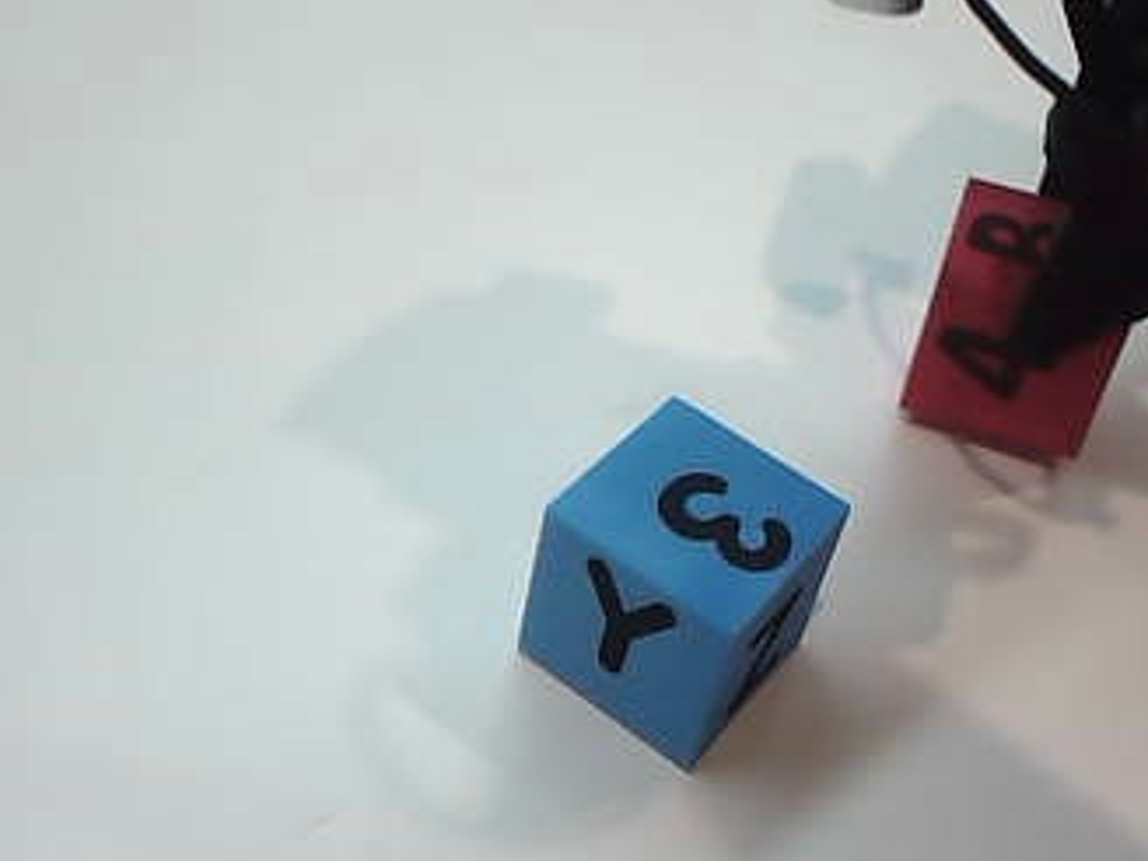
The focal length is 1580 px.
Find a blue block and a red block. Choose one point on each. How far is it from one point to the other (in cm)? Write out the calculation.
Blue block: at (684, 554), depth ≈ 33.5 cm
Red block: at (974, 390), depth ≈ 44.3 cm
Gap across the image ≈ 9.1 cm
Depth gap = 44.3 - 33.5 = 10.8 cm
Straight-line distance = √(gap across the image² + depth gap²) = √(9.1² + 10.8²) = 14.1 cm
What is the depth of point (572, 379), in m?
0.45
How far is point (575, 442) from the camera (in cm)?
42.9
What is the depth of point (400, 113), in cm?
52.8
